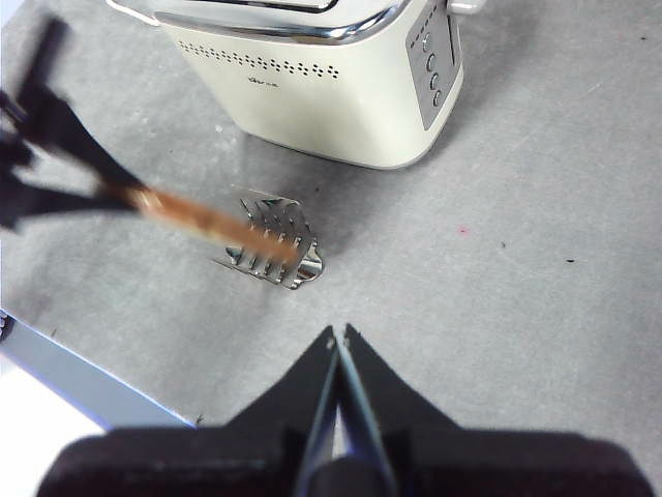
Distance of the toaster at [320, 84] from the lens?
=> The depth is 372 mm.
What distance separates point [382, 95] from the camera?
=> It's 368 mm away.
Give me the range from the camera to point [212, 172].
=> It's 552 mm away.
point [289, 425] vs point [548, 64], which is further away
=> Point [548, 64] is deeper.
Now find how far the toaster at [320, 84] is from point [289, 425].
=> Around 334 mm, point to point.
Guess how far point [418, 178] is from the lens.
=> Around 464 mm.
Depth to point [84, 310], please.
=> Somewhere near 520 mm.
